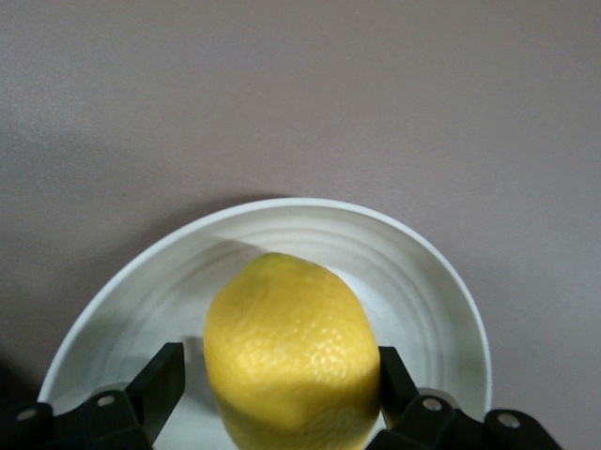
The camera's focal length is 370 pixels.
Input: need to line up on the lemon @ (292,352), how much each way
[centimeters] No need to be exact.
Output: right: 1cm and up: 3cm
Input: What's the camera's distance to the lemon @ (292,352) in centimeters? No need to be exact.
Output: roughly 11cm
